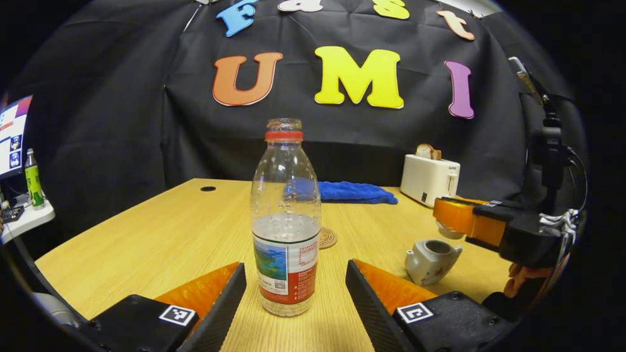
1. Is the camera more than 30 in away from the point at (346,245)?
no
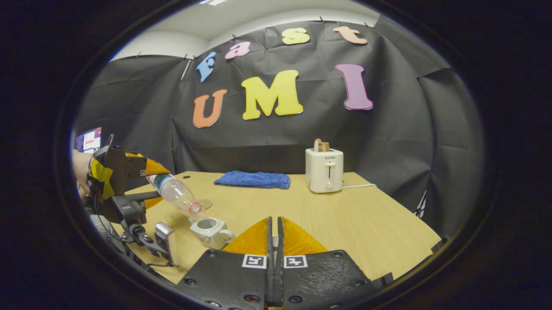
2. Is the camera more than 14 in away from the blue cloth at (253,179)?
yes
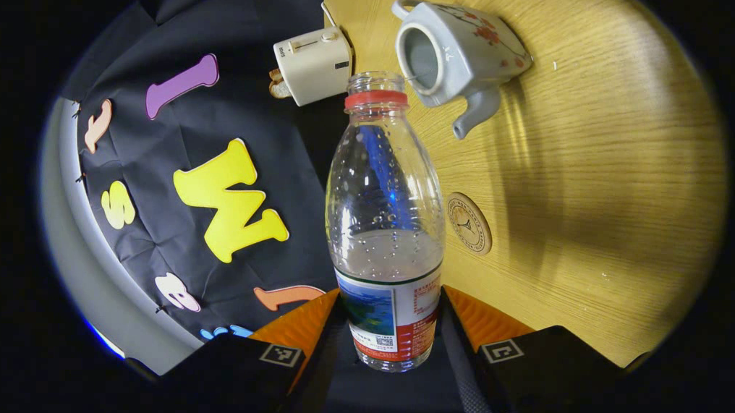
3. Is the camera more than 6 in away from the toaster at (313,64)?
yes
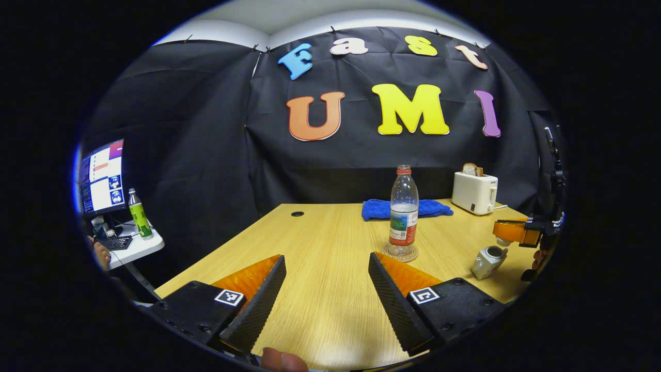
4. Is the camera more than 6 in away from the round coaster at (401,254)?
yes
